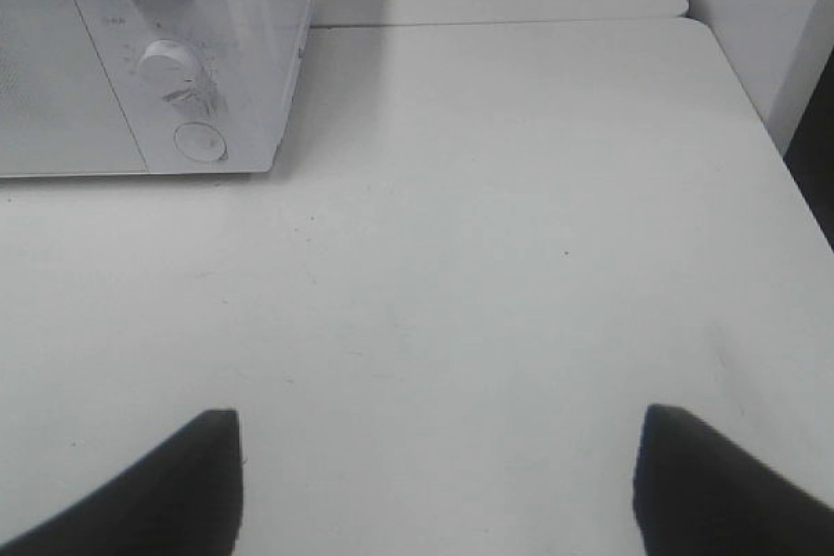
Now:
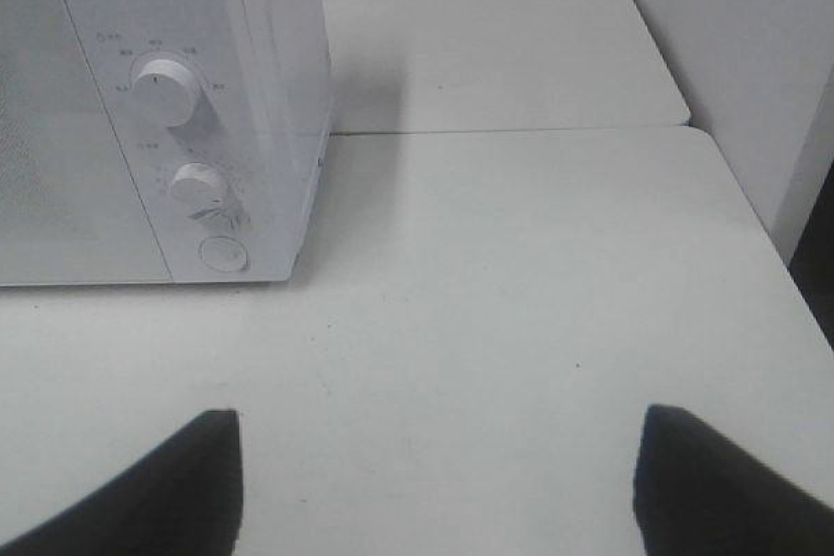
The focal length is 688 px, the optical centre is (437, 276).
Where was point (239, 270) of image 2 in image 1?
[218, 160]
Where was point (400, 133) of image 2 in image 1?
[385, 25]
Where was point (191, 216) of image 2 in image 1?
[163, 98]
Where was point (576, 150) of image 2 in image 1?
[568, 41]
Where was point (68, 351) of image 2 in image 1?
[45, 244]
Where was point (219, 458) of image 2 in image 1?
on the gripper
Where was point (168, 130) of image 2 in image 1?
[133, 1]
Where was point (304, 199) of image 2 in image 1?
[284, 89]
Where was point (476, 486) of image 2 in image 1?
[462, 368]
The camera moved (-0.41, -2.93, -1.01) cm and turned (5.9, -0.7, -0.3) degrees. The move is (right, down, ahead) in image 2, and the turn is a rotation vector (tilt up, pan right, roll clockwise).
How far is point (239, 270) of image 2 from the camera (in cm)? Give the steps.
In image 1: (218, 160)
Lens distortion: small
Without the rotation = (218, 160) rotated by (-5.9, 0.7, 0.3) degrees = (230, 231)
Disparity in y = 231 − 270 = -39 px
Pixels from centre = 231 − 276 = -45 px
Depth = (focal length × move down − pixels from centre × move ahead) / disparity = (688 × (-2.93) − (-45) × (-1.01)) / (-39) = (-2015.84 − 45.45) / (-39) = -2061.29 / (-39) = 52.9 cm
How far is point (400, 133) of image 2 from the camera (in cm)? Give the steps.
In image 1: (385, 25)
Lens distortion: small
Without the rotation = (385, 25) rotated by (-5.9, 0.7, 0.3) degrees = (396, 103)
Disparity in y = 103 − 133 = -30 px
Pixels from centre = 103 − 276 = -173 px
Depth = (focal length × move down − pixels from centre × move ahead) / disparity = (688 × (-2.93) − (-173) × (-1.01)) / (-30) = (-2015.84 − 174.73) / (-30) = -2190.57 / (-30) = 73.0 cm
